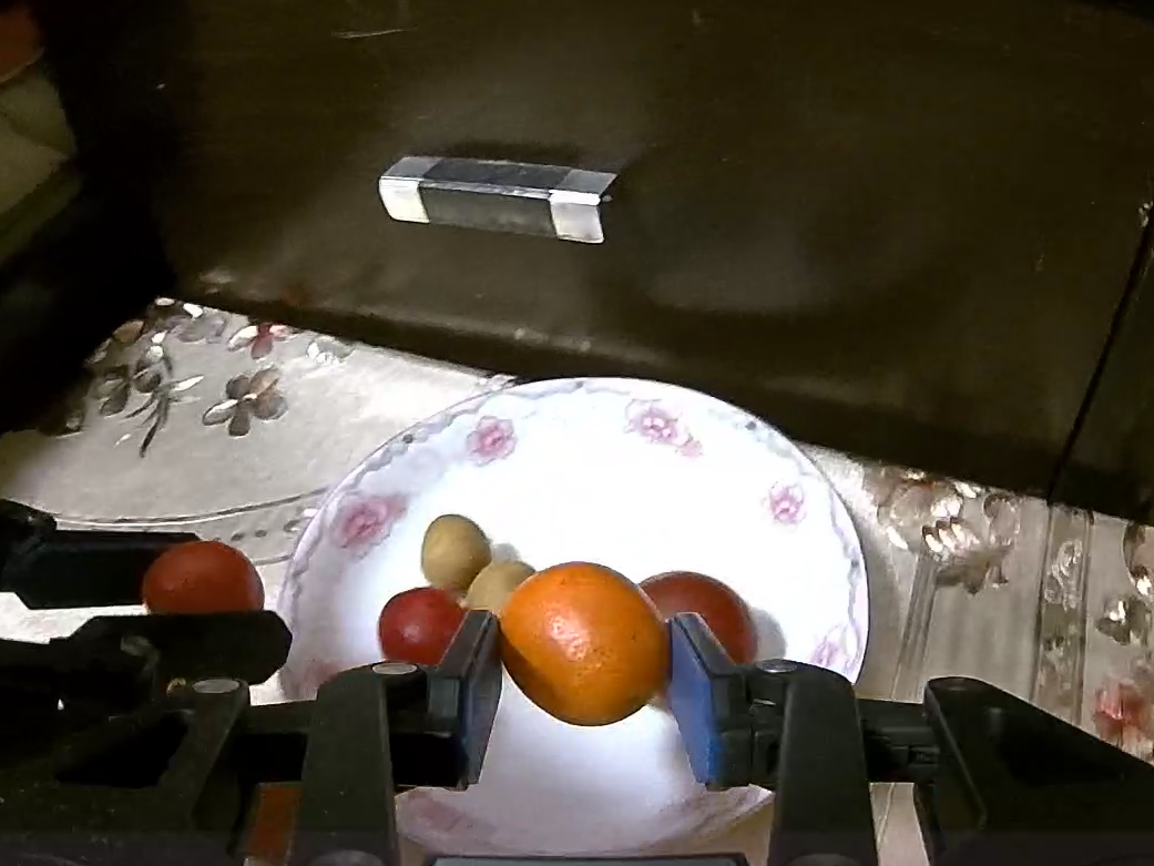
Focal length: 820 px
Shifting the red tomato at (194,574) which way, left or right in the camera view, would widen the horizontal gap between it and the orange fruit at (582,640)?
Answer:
Left.
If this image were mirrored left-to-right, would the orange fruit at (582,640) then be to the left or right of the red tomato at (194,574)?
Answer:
Left.
